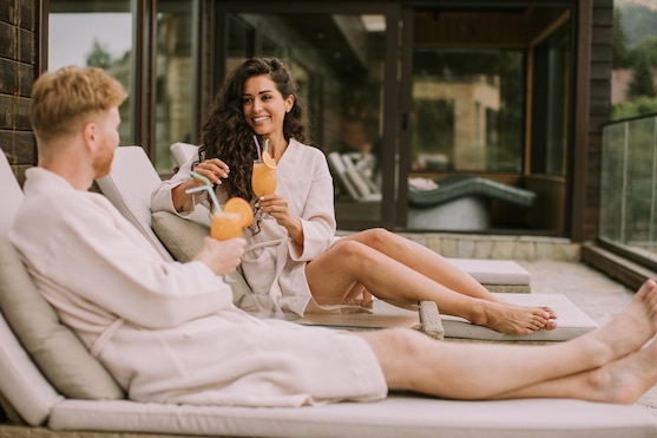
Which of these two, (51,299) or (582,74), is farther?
(582,74)

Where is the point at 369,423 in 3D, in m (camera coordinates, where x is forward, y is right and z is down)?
(1.97, 0.08, 0.42)

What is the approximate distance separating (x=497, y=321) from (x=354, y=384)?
118 centimetres

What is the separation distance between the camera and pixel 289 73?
12.1ft

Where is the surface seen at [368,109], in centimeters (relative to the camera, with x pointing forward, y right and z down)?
(850, 35, -96)

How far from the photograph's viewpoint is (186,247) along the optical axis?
11.0 feet

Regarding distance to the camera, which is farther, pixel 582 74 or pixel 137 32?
pixel 582 74

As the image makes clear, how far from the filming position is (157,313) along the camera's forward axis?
80.0 inches

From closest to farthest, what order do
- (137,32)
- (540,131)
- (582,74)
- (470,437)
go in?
(470,437)
(137,32)
(582,74)
(540,131)

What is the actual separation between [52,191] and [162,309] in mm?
336

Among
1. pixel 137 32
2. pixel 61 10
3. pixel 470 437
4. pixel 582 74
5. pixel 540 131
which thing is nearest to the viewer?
pixel 470 437

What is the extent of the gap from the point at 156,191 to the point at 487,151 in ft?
28.8

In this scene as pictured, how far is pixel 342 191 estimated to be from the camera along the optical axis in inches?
334

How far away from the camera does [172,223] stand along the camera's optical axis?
339 cm

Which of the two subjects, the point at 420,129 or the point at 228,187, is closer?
the point at 228,187

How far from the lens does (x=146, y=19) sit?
6.39 metres

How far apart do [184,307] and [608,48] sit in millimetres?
7020

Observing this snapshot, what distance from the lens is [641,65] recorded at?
38.0 ft

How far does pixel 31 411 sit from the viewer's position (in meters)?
1.98

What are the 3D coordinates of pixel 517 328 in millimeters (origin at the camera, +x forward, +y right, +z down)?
(3152, 614, 357)

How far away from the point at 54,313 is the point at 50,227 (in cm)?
20

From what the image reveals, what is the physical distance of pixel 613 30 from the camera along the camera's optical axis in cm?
851

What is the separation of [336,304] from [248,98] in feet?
2.84
